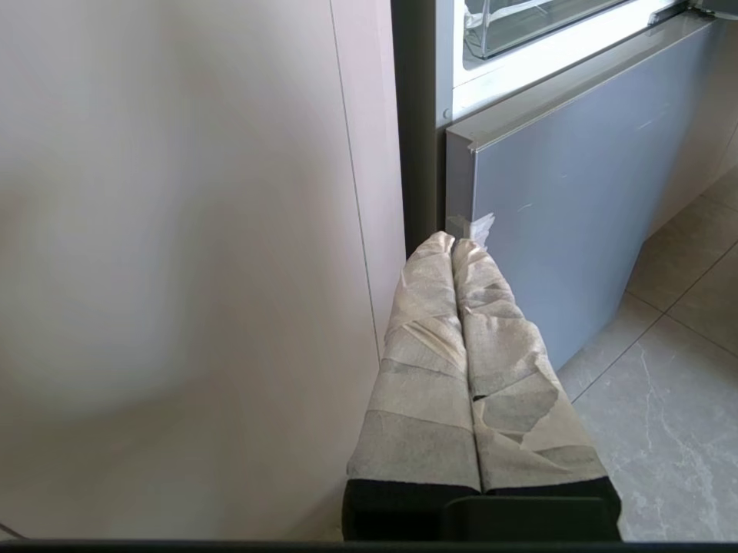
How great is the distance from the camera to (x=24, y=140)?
1.156 ft

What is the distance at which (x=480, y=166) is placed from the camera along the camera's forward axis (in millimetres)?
550

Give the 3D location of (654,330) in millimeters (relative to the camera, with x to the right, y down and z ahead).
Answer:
(747, 141, 1280)

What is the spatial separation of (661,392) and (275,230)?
1.061 meters

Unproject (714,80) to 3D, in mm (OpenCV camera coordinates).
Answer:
(770, -440, 1079)

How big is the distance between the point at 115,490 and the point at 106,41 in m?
0.474

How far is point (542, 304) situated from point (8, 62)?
78.5cm

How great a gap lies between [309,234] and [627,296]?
1.129m

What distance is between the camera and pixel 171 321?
50.8cm

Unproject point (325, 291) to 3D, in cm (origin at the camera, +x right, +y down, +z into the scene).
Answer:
(-5.4, 1.7, 63.0)

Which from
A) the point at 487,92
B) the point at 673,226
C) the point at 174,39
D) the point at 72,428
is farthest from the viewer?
the point at 673,226

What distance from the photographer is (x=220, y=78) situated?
0.408 meters

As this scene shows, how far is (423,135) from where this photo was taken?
23.07 inches

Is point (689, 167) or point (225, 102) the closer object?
point (225, 102)

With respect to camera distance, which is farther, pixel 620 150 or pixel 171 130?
pixel 620 150

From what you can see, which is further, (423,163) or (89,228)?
(423,163)

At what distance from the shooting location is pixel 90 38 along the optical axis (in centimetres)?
34.2

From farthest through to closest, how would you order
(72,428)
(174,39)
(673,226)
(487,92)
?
(673,226), (487,92), (72,428), (174,39)

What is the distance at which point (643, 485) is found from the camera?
101.5 centimetres

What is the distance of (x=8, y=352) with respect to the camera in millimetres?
423

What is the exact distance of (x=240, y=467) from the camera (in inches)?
28.29

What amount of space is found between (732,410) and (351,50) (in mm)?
1189

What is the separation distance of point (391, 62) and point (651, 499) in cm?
100.0
